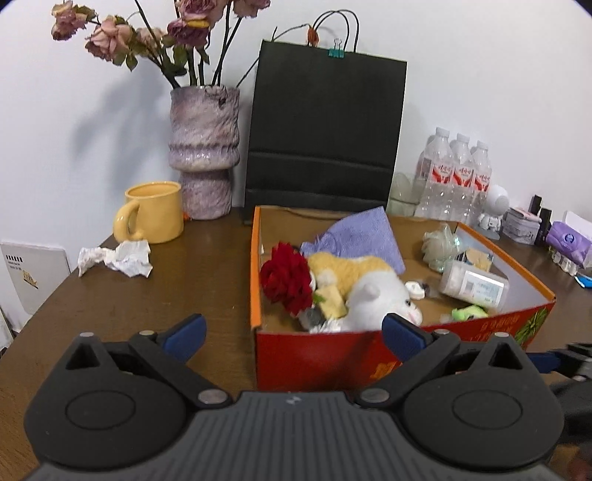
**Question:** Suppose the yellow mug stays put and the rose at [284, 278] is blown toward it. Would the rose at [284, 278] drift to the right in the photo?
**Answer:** No.

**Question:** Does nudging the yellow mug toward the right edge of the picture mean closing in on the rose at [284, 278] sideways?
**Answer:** Yes.

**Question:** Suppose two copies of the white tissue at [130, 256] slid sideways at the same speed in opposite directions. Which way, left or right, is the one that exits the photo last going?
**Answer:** Right.

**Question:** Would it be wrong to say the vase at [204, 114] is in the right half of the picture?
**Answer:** Yes.

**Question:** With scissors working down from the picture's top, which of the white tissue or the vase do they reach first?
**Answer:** The vase.

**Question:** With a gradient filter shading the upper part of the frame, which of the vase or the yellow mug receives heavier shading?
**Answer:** The vase.

